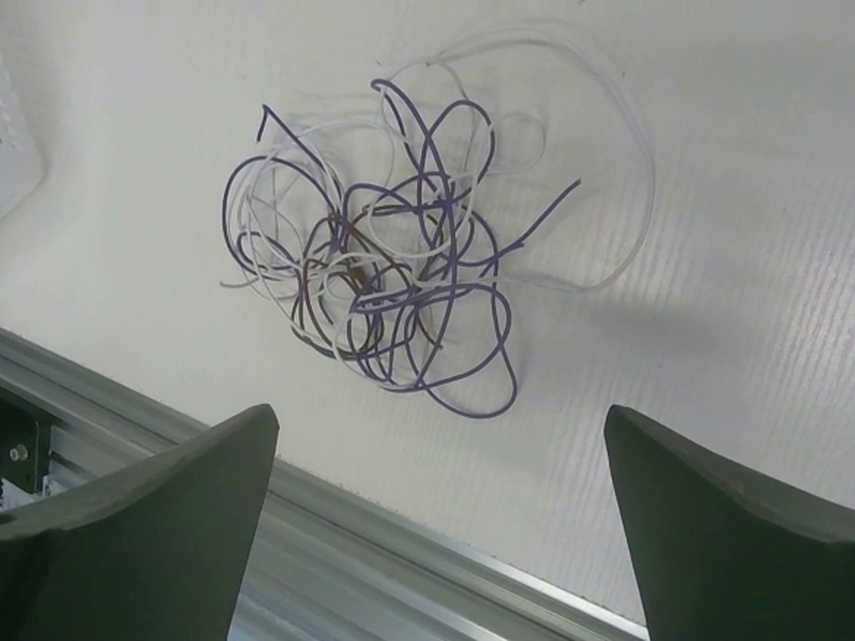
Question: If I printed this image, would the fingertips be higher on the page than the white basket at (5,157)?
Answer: No.

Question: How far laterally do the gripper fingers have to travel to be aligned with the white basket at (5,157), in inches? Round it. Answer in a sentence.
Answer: The horizontal offset in the image from the tool tip to the white basket at (5,157) is 11 in to the left.

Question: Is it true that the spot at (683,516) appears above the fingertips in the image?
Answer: No.

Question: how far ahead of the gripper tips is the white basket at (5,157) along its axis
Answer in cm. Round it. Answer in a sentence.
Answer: Looking down the gripper's axis, the fingertips are behind the white basket at (5,157) by 25 cm.

